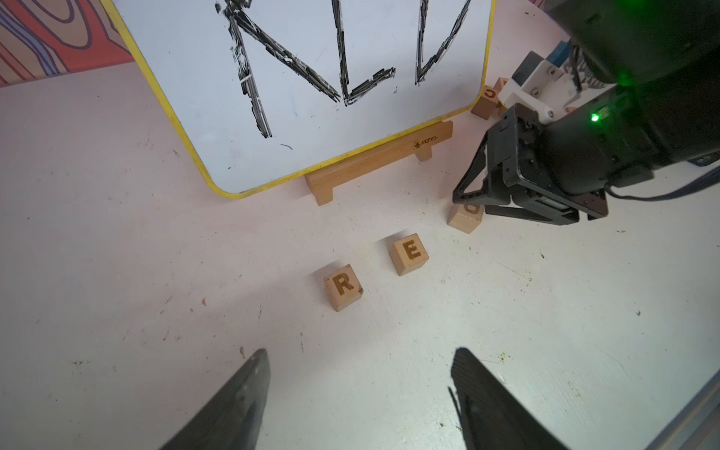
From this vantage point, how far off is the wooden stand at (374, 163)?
roughly 285 millimetres
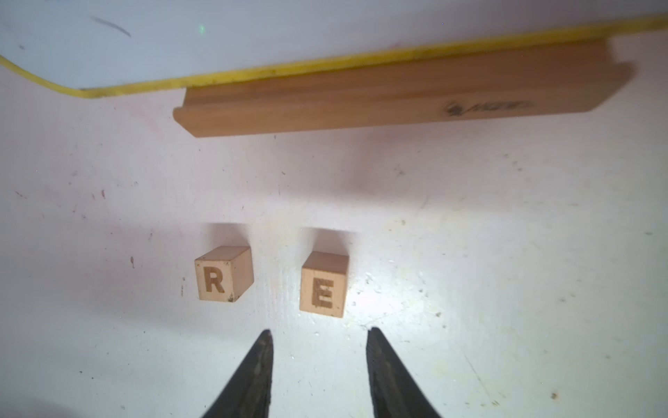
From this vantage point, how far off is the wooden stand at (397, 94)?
roughly 101 millimetres
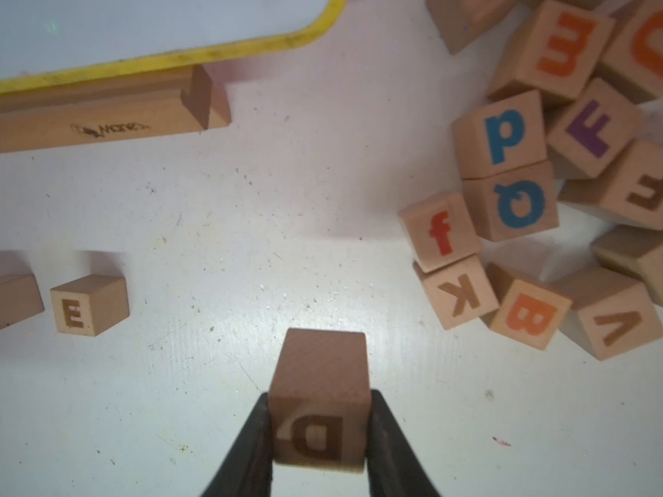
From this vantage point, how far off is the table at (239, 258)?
roughly 191 millimetres
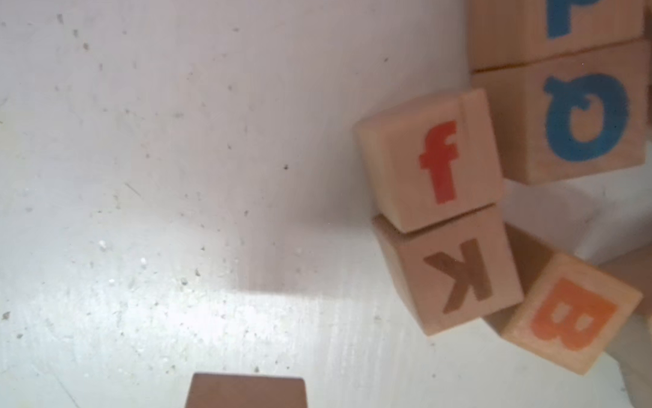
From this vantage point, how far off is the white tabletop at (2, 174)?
roughly 130 millimetres
